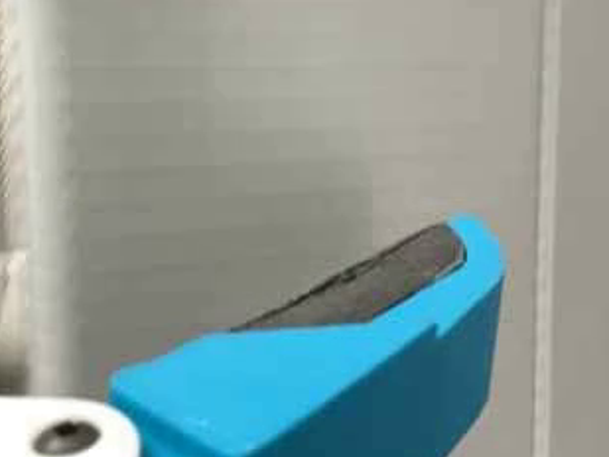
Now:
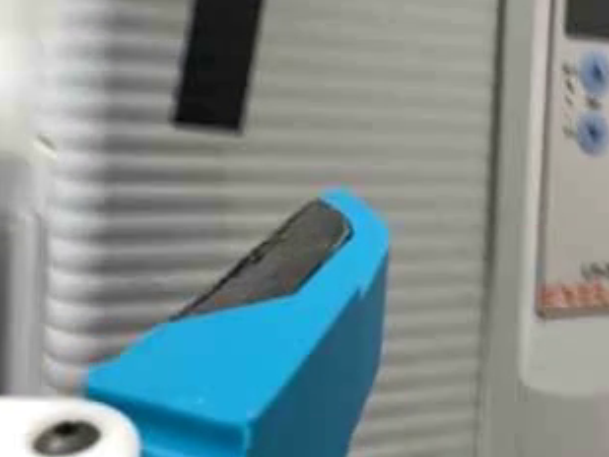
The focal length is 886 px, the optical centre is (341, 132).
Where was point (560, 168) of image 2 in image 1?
out of view
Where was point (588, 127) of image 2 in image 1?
out of view
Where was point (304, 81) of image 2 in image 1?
out of view
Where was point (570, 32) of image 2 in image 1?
out of view
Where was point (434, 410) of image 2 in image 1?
out of view
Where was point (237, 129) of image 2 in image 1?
out of view
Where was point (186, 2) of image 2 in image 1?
out of view
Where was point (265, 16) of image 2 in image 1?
out of view
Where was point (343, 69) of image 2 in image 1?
out of view
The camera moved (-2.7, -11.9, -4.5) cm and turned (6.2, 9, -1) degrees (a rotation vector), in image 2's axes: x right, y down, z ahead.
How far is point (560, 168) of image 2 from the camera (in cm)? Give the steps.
Same point in image 1: out of view, so can't triangulate
Estimated depth: about 29.2 cm
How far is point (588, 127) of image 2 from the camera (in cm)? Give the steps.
Same point in image 1: out of view, so can't triangulate
Estimated depth: about 29.6 cm
